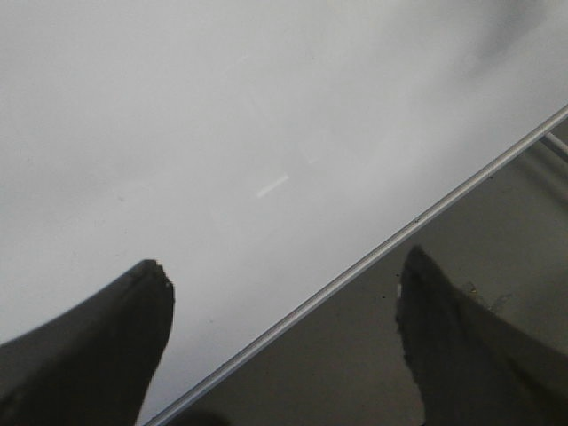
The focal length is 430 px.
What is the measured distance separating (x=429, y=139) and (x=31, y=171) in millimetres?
361

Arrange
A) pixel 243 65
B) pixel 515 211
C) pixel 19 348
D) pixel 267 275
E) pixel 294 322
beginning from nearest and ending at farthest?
pixel 19 348 < pixel 243 65 < pixel 267 275 < pixel 294 322 < pixel 515 211

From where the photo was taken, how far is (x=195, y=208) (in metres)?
0.368

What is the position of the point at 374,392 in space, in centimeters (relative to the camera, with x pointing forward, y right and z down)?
(104.0, 21.4, 47.3)

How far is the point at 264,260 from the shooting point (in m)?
0.423

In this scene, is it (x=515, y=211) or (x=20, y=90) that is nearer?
(x=20, y=90)

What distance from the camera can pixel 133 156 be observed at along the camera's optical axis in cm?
32.7

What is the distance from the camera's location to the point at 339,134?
401mm

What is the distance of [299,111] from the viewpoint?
0.373 metres

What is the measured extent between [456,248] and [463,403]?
115.6 cm

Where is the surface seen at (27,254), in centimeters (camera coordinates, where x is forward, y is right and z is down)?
(32.3, -19.0, 4.5)

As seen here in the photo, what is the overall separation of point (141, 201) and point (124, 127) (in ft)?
0.200

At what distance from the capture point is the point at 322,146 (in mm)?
399

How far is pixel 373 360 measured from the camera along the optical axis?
1.071m

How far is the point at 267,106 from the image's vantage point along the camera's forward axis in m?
0.359

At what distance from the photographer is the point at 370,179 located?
17.35 inches

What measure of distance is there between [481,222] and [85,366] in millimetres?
1237

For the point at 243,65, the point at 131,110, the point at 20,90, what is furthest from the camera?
the point at 243,65

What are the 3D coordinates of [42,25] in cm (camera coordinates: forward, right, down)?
(26.9, -14.9, -10.3)

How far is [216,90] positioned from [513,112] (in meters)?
0.347

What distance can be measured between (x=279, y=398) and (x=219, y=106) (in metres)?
0.921

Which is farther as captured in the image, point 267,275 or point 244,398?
point 244,398
